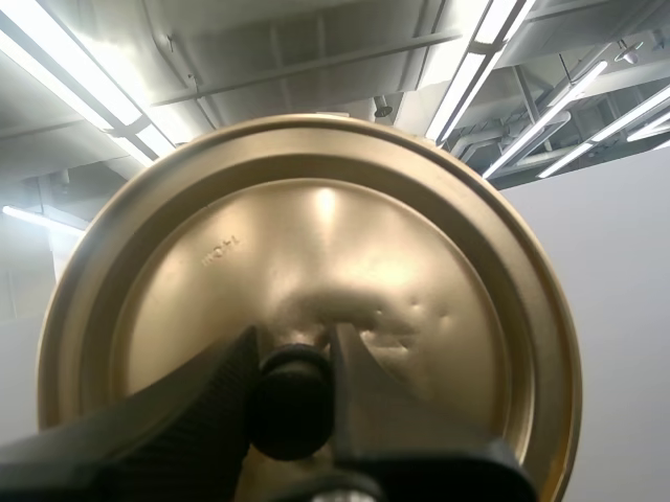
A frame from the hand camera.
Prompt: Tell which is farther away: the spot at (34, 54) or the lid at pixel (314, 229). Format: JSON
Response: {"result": "spot at (34, 54)"}

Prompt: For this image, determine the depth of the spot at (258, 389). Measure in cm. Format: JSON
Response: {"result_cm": 11.2}

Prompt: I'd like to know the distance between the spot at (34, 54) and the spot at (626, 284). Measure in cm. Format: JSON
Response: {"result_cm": 173.3}

